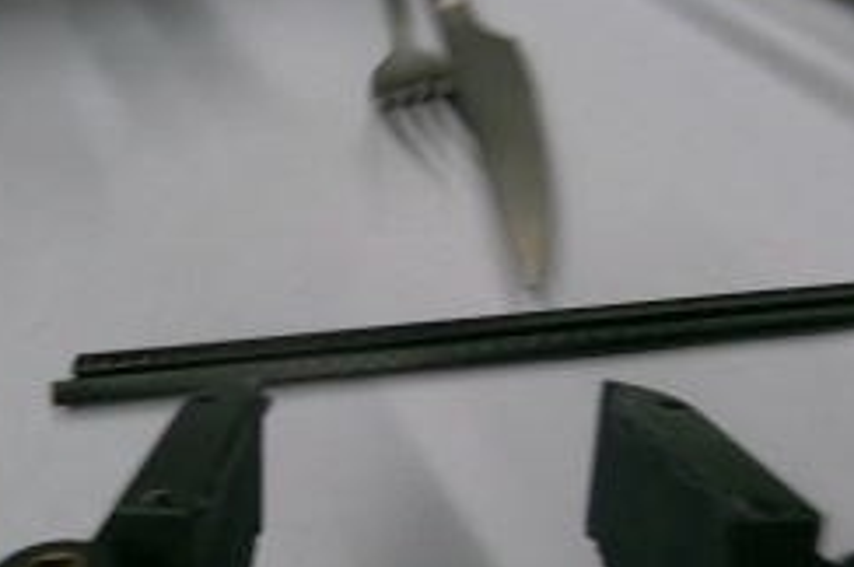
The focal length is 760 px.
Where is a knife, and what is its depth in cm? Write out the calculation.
Pixel: (491, 71)
Endpoints: (471, 125), (534, 104)
Span in the image = sqrt((534 - 471)^2 + (125 - 104)^2) = 66 px
True span ≈ 1.7 cm
Depth = focal length * true span / span in the image = 760 * 1.7 / 66 = 19.6 cm
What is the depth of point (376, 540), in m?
0.145
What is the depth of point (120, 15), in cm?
28.7
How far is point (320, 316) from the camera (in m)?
0.180
